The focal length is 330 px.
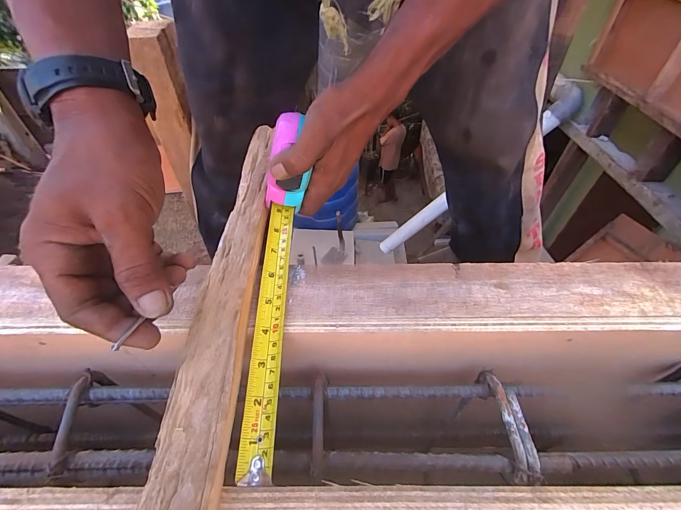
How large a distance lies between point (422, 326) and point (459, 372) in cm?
9.9

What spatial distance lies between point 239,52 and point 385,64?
202 mm

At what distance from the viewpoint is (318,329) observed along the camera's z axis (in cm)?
25.3

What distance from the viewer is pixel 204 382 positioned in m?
0.202

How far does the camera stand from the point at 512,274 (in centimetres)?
28.9

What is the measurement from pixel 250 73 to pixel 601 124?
203.0 cm

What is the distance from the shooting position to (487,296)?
27.3 centimetres

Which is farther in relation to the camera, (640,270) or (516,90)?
(516,90)

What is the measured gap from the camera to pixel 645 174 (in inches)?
54.76

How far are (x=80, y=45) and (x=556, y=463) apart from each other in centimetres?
40.8

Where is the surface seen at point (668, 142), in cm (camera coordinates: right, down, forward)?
(132.6, -45.7, 132.6)

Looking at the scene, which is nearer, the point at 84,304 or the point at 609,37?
the point at 84,304

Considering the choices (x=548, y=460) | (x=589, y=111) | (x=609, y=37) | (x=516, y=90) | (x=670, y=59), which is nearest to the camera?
(x=548, y=460)

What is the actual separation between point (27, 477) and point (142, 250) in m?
0.197

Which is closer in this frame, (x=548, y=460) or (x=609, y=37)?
(x=548, y=460)

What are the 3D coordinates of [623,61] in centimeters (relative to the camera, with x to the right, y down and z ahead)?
(125.3, -85.6, 144.9)

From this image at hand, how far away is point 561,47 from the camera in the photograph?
42.7 centimetres

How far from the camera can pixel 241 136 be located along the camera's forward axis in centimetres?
42.5

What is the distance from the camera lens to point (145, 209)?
18.5cm

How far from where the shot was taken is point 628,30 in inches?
56.39

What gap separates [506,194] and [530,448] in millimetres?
354

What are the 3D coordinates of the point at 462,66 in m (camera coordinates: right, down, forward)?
(0.147, -0.228, 0.396)

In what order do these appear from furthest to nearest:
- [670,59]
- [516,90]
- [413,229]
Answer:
1. [413,229]
2. [670,59]
3. [516,90]
